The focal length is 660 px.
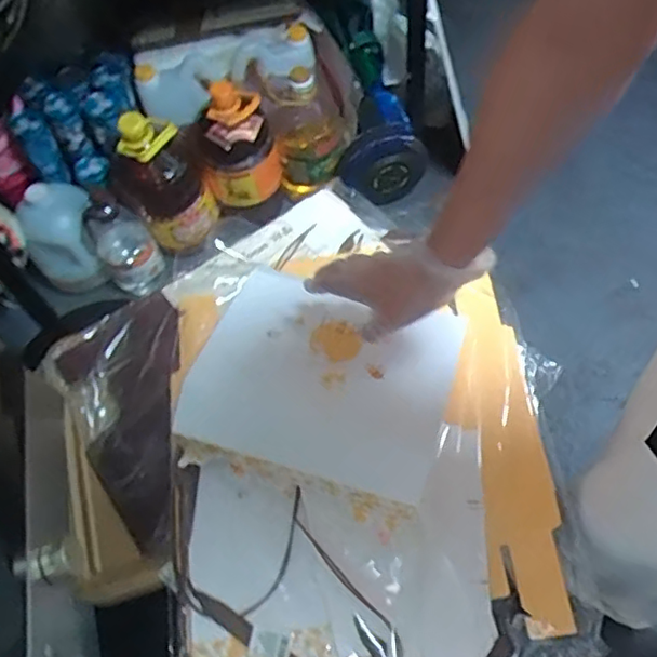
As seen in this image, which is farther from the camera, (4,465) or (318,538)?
(4,465)

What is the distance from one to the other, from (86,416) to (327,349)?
0.37m

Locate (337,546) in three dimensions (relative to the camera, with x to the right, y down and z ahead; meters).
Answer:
(0.010, 0.240, 0.733)

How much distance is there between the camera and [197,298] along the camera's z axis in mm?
902

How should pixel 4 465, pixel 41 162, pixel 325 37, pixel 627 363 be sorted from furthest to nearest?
1. pixel 41 162
2. pixel 325 37
3. pixel 627 363
4. pixel 4 465

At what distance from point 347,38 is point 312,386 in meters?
1.19

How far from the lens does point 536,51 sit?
0.43 metres

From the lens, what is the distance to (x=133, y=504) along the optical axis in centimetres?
81.4

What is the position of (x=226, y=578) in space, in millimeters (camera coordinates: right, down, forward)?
(-111, 271, 720)

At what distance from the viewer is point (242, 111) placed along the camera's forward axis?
151.3cm

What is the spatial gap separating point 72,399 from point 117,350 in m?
0.09

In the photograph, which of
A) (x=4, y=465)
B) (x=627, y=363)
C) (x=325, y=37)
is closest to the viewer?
(x=4, y=465)

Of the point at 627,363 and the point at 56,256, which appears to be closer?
the point at 627,363

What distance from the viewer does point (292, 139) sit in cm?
171.1

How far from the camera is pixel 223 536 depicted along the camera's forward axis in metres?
0.74

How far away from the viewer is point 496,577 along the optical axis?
0.71 metres

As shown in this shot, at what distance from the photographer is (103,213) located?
64.28 inches

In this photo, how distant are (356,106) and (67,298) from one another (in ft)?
3.08

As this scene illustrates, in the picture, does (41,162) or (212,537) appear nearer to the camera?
(212,537)

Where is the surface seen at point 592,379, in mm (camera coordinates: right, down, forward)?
(572, 111, 1437)

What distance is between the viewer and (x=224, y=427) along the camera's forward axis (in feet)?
2.32

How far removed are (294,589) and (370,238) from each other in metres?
0.46

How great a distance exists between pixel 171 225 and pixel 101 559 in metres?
1.04
